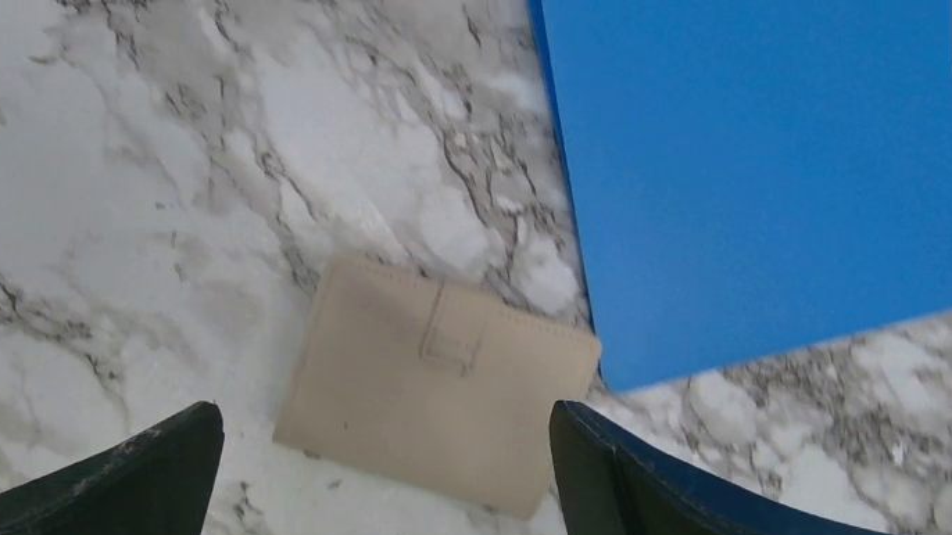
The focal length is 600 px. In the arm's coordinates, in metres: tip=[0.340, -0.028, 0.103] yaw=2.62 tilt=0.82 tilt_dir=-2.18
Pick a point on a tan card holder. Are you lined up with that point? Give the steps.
Tan card holder: at (435, 374)
Where the gripper would land if it went straight down: (379, 382)
Error right in the image: about 0.020 m
Error up in the image: about 0.003 m
Image right, in the arm's axes = (cos(yaw), sin(yaw)) = (cos(2.62), sin(2.62)) = (-0.867, 0.498)
Image up, in the arm's axes = (-sin(yaw), cos(yaw)) = (-0.498, -0.867)
Move = error right * image right + error up * image up = 0.020 * (-0.867, 0.498) + 0.003 * (-0.498, -0.867) = (-0.019, 0.007) m
New position = tip + move = (0.340, -0.028) + (-0.019, 0.007) = (0.321, -0.021) m
Length of the move = sqrt((-0.019)^2 + 0.007^2) = 0.02025 m
Lined up (within 0.02 m)? 0.02025 >= 0.02, so no
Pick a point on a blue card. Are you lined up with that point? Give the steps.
Blue card: at (757, 124)
Where the gripper would land if it went straight down: (379, 382)
Error right in the image: about 0.150 m
Error up in the image: about 0.099 m
Image right, in the arm's axes = (cos(yaw), sin(yaw)) = (cos(2.62), sin(2.62)) = (-0.867, 0.498)
Image up, in the arm's axes = (-sin(yaw), cos(yaw)) = (-0.498, -0.867)
Move = error right * image right + error up * image up = 0.150 * (-0.867, 0.498) + 0.099 * (-0.498, -0.867) = (-0.179, -0.011) m
New position = tip + move = (0.340, -0.028) + (-0.179, -0.011) = (0.161, -0.039) m
Length of the move = sqrt((-0.179)^2 + (-0.011)^2) = 0.179 m
Lined up (within 0.02 m)? 0.179 >= 0.02, so no
